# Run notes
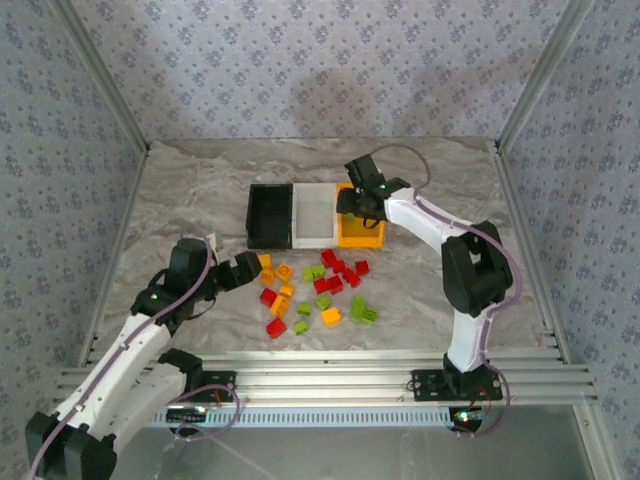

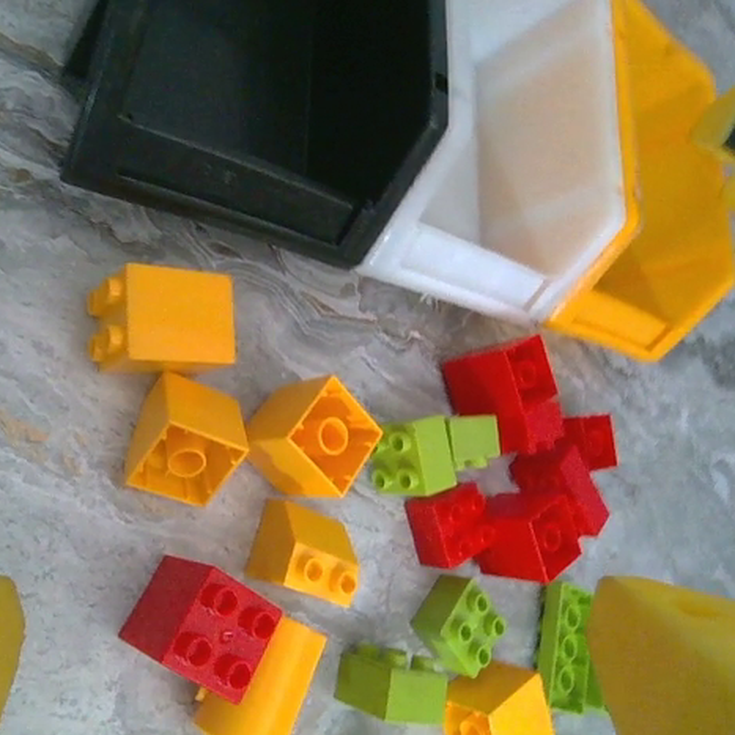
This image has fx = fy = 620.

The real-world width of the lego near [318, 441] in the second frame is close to 0.048 meters.
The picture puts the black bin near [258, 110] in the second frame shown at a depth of 0.272 meters.
